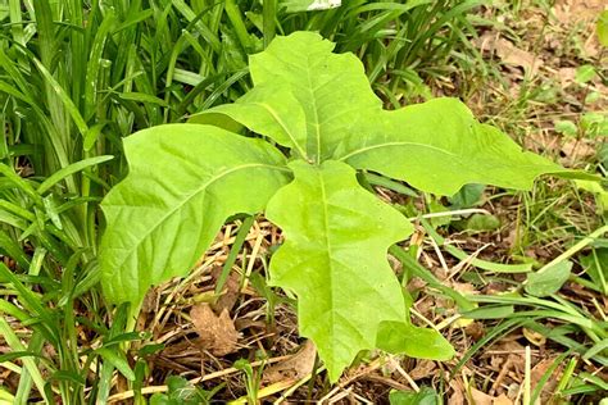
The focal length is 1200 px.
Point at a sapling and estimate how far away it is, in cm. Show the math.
Pixel: (304, 194)
Opposite edges: (104, 209), (566, 171)
Size in the image = √((566 - 104)² + (209 - 171)²) = 464 px
Actual size ≈ 27.0 cm
Distance = focal length × actual size / size in the image = 1200 × 27.0 / 464 = 69.8 cm
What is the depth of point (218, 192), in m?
0.692
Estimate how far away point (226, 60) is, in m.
0.947
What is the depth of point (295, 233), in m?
0.673
